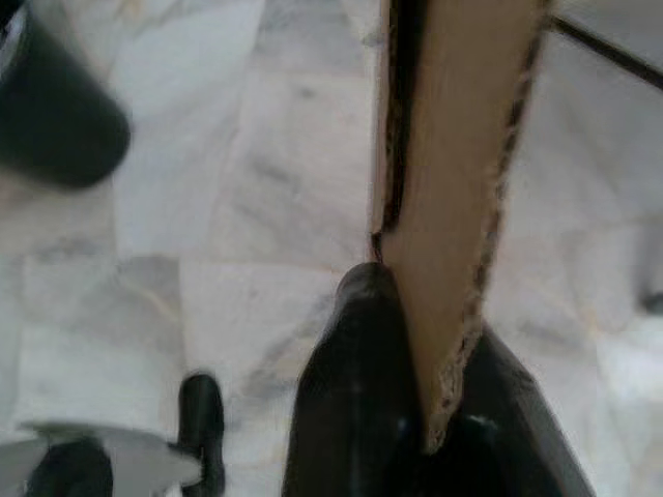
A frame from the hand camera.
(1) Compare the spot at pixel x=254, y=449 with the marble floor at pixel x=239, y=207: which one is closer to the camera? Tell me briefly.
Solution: The spot at pixel x=254, y=449 is closer.
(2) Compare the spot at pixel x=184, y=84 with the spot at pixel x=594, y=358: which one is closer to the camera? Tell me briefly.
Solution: The spot at pixel x=594, y=358 is closer.
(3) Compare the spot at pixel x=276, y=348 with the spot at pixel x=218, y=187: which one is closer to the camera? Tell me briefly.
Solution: The spot at pixel x=276, y=348 is closer.
